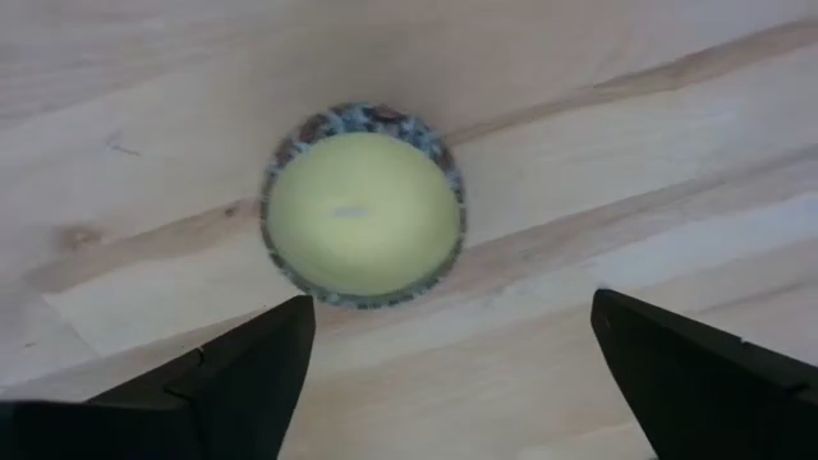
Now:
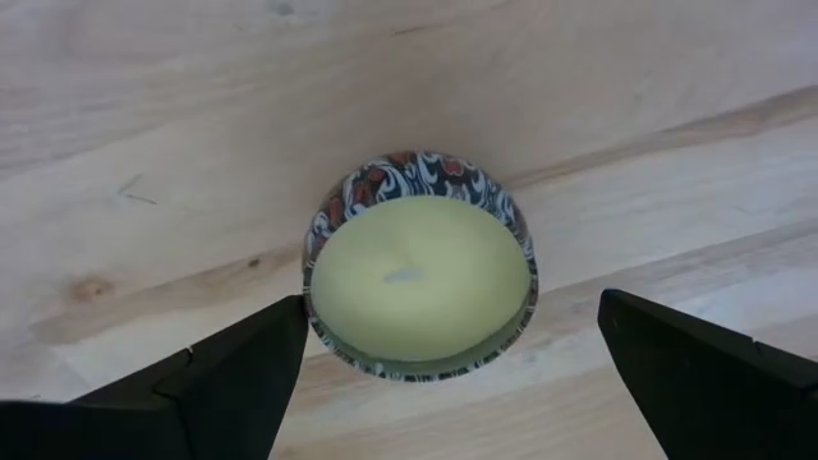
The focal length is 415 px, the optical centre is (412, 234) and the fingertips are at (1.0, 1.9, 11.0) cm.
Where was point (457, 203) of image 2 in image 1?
[387, 138]
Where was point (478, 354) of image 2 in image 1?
[421, 284]
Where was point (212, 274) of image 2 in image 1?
[192, 221]
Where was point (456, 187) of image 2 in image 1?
[387, 126]
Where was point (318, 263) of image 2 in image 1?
[272, 199]
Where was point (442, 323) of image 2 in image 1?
[389, 256]
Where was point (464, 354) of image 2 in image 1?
[410, 286]
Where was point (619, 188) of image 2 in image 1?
[555, 140]
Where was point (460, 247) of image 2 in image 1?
[400, 181]
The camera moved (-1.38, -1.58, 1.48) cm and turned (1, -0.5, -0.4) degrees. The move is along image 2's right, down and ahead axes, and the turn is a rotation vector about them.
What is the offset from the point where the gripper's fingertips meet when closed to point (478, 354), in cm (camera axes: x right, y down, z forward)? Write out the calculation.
Same point in image 1: (421, 284)
Lens distortion: small
Without the rotation = (421, 284) rotated by (-1, 0.5, 0.4) degrees = (424, 291)
Disparity in y = 291 - 354 = -63 px
Pixels from centre = 291 - 234 = 57 px
Depth = (focal length · move down - pixels from centre · move ahead) / disparity = (415 · (-1.58) - 57 · 1.48) / (-63) = (-655.7 - 84.36) / (-63) = -740.06 / (-63) = 11.7 cm
Right of the camera = (x - centre x) · depth / focal length = (478 - 412) · 11.7 / 415 = 1.9 cm
Down from the camera = (y - centre y) · depth / focal length = (354 - 234) · 11.7 / 415 = 3.4 cm
Offset = (right, down, depth) - fingertips = (1.9, 3.4, 11.7) - (1.0, 1.9, 11.0) = (0.9, 1.5, 0.7) cm
Between the fingers? maybe
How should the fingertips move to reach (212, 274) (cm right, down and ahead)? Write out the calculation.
Same point in image 1: (192, 221)
Lens distortion: small
Without the rotation = (192, 221) rotated by (-1, 0.5, 0.4) degrees = (197, 227)
Disparity in y = 227 - 274 = -47 px
Pixels from centre = 227 - 234 = -7 px
Depth = (focal length · move down - pixels from centre · move ahead) / disparity = (415 · (-1.58) - (-7) · 1.48) / (-47) = (-655.7 - (-10.36)) / (-47) = -645.34 / (-47) = 13.7 cm
Right of the camera = (x - centre x) · depth / focal length = (212 - 412) · 13.7 / 415 = -6.6 cm
Down from the camera = (y - centre y) · depth / focal length = (274 - 234) · 13.7 / 415 = 1.3 cm
Offset = (right, down, depth) - fingertips = (-6.6, 1.3, 13.7) - (1.0, 1.9, 11.0) = (-7.6, -0.6, 2.7) cm
Between the fingers? no
